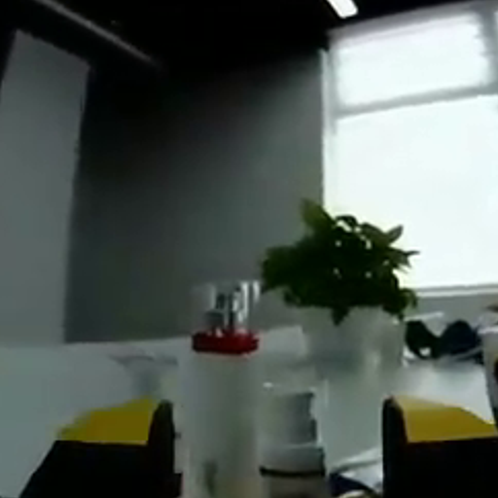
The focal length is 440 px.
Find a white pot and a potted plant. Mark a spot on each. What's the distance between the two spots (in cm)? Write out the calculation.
White pot: pixel (350, 342), depth ≈ 88.7 cm
Potted plant: pixel (340, 274), depth ≈ 94.8 cm
Offset in the image plane ≈ 14.0 cm
Depth offset = 94.8 − 88.7 = 6.1 cm
Total distance = √(offset in the image plane² + depth offset²) = √(14.0² + 6.1²) = 15.3 cm
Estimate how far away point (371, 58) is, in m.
2.70
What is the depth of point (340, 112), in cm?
275.6
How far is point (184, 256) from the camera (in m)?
3.04
